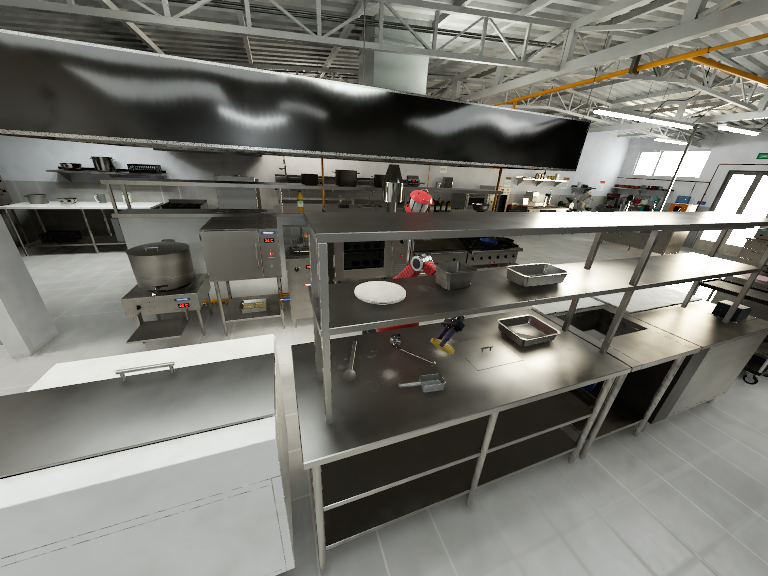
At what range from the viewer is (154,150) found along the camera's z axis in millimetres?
5774

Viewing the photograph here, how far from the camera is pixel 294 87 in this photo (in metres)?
2.19

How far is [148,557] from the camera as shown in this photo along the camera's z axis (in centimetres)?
98.6

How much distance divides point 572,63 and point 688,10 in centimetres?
102.3

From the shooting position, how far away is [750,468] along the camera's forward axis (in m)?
2.04

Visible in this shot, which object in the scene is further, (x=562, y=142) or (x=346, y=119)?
(x=562, y=142)

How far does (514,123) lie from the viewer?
295.1 cm

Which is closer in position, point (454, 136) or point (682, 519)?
point (682, 519)

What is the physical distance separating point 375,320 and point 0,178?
834.3 cm

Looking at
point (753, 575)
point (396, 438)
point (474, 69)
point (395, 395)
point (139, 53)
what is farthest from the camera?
point (474, 69)

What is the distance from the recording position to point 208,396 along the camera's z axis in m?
1.11

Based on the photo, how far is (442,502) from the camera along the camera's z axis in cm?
157.8

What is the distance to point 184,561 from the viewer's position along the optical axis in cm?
105.5

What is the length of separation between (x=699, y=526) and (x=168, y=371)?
307.6 cm

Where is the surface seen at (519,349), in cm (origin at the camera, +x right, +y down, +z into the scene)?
(84.5, 38.3, 173.8)

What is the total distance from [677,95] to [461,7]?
650.2 cm

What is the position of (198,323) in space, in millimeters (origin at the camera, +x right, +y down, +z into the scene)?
(-2276, 436, 3421)

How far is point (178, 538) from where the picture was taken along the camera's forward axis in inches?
39.35

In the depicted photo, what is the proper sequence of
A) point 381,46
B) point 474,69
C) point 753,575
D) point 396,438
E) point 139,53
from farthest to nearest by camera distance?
point 474,69 → point 381,46 → point 139,53 → point 753,575 → point 396,438

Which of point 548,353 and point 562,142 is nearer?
point 548,353

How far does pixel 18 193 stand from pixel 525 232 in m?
8.82

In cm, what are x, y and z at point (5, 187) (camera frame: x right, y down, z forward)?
(-702.8, -186.6, 517.7)

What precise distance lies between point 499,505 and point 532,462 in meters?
0.34
